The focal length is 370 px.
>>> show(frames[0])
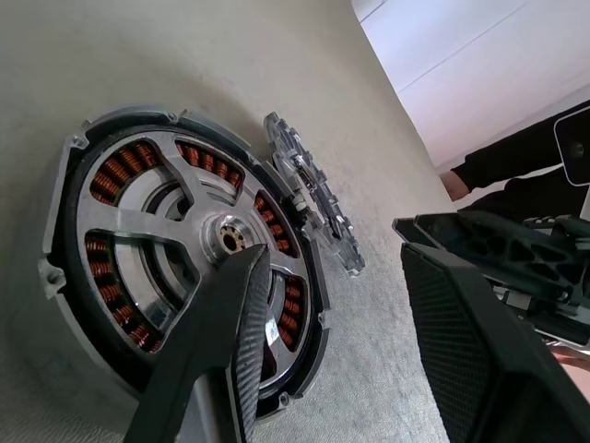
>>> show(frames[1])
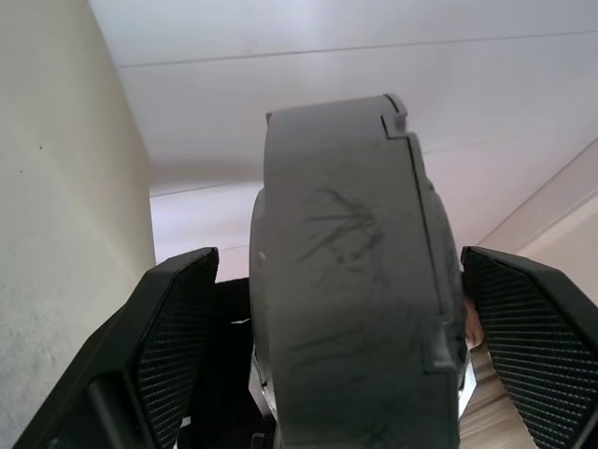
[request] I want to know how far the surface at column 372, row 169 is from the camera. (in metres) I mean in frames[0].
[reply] roughly 0.35 metres
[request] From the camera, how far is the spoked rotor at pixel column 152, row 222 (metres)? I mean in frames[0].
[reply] roughly 0.10 metres
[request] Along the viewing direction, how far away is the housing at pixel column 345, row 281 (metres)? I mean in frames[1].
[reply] roughly 0.07 metres
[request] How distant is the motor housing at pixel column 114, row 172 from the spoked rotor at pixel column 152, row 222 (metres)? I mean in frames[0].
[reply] roughly 0.02 metres
